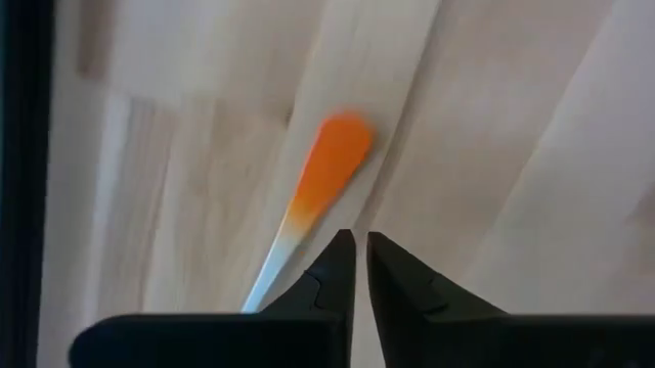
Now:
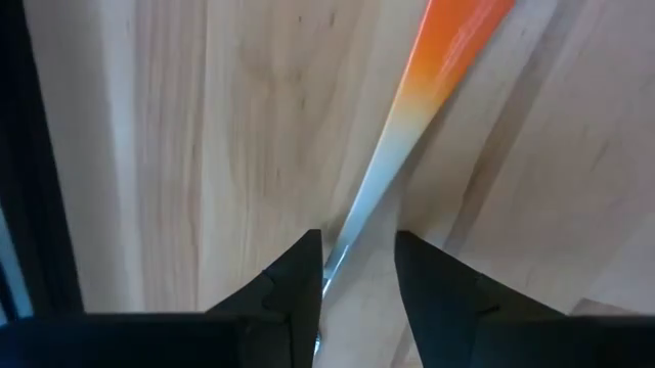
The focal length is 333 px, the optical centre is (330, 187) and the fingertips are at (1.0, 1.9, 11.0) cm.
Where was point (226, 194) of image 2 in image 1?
[169, 270]
